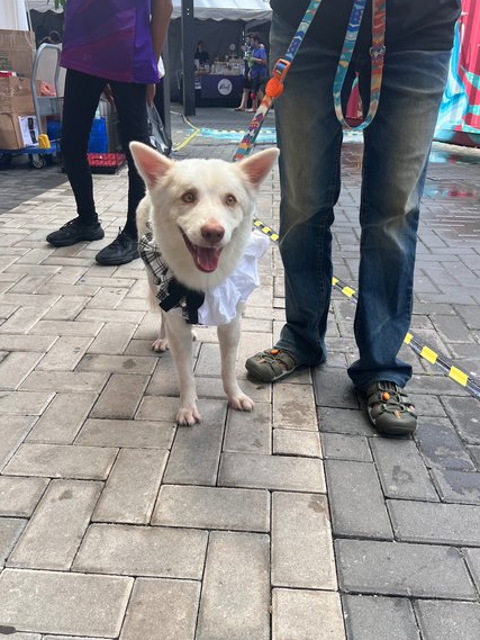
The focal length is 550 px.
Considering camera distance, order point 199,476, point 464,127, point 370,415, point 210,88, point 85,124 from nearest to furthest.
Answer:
point 199,476, point 370,415, point 85,124, point 464,127, point 210,88

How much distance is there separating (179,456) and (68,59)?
314 cm

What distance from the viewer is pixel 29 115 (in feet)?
24.7

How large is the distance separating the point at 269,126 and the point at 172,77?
11266 mm

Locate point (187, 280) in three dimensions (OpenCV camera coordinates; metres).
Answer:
(-0.21, -0.16, 2.21)

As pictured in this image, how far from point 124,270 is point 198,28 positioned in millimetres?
21788

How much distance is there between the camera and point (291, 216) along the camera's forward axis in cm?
257

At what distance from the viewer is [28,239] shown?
186 inches

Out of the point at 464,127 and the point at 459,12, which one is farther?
the point at 464,127

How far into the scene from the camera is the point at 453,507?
6.13ft

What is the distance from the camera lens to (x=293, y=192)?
99.1 inches

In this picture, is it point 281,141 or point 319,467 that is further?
point 281,141

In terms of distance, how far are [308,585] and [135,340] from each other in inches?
71.1

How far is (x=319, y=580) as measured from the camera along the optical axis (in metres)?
1.57

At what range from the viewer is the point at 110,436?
2199 millimetres

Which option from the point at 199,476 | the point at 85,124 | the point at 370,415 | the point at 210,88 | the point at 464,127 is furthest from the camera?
the point at 210,88

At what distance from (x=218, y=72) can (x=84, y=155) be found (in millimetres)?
18779

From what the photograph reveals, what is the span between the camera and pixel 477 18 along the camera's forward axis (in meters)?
10.5

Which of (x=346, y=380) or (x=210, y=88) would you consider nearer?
(x=346, y=380)

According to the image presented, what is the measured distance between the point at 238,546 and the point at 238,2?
944 inches

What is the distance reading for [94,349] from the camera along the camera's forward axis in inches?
115

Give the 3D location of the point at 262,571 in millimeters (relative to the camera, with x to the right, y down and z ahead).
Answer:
(66, 739, 1592)

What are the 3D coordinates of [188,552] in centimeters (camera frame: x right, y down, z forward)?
(-16, 71, 165)
